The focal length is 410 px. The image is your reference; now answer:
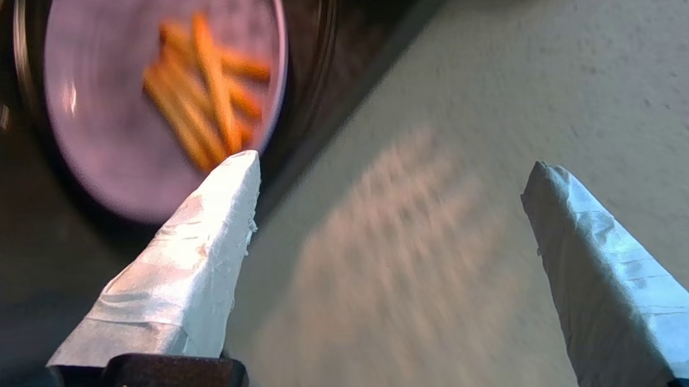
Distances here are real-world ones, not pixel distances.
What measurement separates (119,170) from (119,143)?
2.2 centimetres

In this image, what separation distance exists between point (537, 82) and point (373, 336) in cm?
19.9

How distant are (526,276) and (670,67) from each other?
0.139 metres

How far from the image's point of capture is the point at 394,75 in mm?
279

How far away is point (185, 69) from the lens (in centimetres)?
27.0

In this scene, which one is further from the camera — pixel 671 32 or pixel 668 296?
pixel 671 32

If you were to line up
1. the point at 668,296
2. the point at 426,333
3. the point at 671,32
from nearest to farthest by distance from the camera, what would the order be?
the point at 668,296
the point at 671,32
the point at 426,333

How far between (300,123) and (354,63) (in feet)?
0.156

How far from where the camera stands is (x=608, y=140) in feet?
0.747

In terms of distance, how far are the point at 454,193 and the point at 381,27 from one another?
0.112 meters

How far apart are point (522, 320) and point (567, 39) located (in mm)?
169

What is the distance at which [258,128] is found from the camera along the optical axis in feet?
0.822

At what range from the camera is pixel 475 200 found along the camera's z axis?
26.0 cm

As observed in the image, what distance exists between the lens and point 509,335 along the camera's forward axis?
25.4 cm

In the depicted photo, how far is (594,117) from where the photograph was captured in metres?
0.230

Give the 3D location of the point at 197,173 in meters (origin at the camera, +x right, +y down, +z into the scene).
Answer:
(-0.100, -0.014, 0.282)

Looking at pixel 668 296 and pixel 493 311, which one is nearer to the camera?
pixel 668 296

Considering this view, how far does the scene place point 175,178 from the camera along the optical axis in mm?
287

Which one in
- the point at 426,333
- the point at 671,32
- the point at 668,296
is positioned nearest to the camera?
the point at 668,296

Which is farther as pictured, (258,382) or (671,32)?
(258,382)

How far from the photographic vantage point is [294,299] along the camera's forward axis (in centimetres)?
31.9

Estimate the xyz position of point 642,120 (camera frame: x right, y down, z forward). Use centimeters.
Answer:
(16.3, -4.0, 22.0)

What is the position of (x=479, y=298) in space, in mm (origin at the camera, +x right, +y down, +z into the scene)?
(86, 67, 261)
